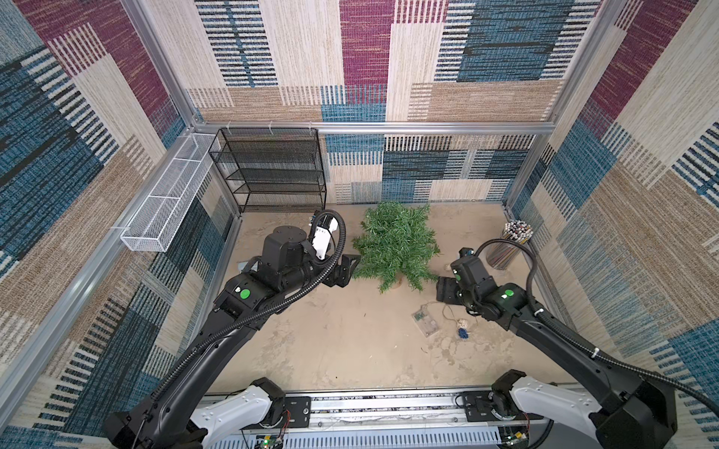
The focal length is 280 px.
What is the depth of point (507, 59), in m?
0.82
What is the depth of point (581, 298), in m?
0.87
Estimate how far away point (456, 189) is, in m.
1.23
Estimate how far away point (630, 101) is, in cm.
69.3
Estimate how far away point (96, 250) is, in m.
0.60
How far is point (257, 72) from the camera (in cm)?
83.5
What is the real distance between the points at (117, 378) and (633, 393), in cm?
99.4
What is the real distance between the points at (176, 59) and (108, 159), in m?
0.37
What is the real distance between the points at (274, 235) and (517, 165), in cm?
104.3
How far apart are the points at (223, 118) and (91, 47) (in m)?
0.36
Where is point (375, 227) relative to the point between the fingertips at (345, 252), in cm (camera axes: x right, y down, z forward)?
7.4, -6.0, 7.6
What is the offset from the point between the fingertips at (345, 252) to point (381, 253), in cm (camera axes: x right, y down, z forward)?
8.9, 0.9, 9.2
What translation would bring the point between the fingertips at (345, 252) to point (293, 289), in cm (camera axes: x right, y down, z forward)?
-8.5, 5.7, -15.2
